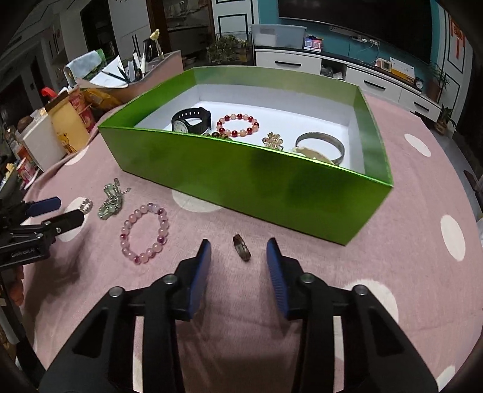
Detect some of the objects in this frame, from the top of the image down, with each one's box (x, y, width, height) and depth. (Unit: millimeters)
- green box: [99, 66, 294, 179], 104 mm
- black wristwatch: [171, 107, 41, 28], 212 mm
- red bead bracelet: [216, 113, 43, 24], 233 mm
- silver bangle: [295, 132, 50, 34], 210 mm
- dark metal ring: [233, 234, 18, 28], 135 mm

